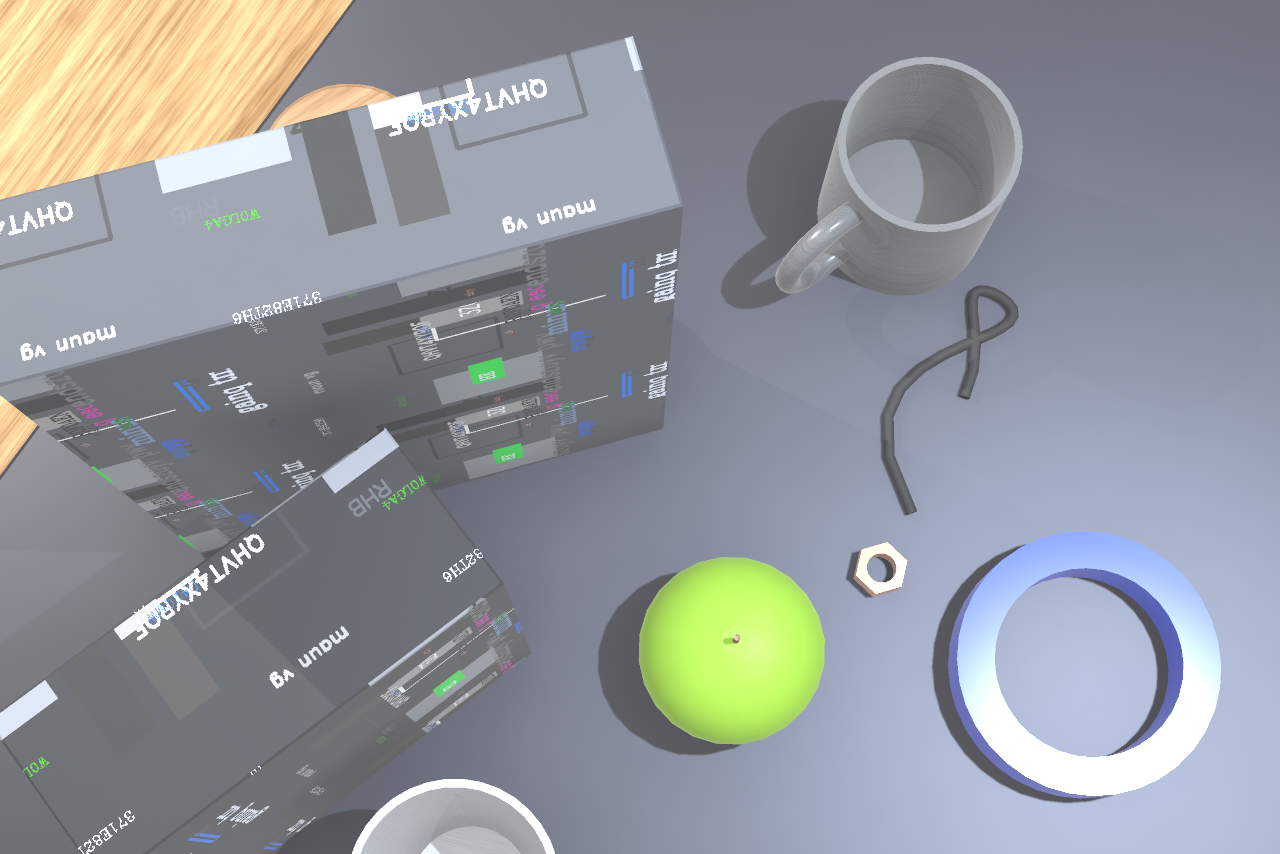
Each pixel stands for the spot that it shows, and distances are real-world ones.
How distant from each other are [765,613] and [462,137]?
10.82 inches

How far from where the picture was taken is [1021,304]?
90.1cm

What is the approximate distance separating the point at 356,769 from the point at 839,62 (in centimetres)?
37.1

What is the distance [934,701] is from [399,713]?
0.769 ft

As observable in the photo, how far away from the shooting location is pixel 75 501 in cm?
87.9

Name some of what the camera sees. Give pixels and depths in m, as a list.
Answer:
- mug (917, 172): 0.909 m

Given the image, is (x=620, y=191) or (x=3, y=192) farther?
(x=3, y=192)

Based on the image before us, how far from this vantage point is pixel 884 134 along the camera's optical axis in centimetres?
90.4

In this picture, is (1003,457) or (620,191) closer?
(620,191)

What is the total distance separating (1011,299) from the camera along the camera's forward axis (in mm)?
897

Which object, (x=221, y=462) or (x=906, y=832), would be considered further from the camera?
(x=906, y=832)

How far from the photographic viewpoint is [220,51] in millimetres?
1817

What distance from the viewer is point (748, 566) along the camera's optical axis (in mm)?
822

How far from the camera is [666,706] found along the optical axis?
2.682 ft

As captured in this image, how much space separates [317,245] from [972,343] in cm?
37.9

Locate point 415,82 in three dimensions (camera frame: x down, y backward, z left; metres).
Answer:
(-0.151, -0.920, 0.098)

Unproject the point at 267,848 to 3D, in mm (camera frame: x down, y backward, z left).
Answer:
(167, -830, 147)

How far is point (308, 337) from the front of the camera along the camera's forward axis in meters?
0.620
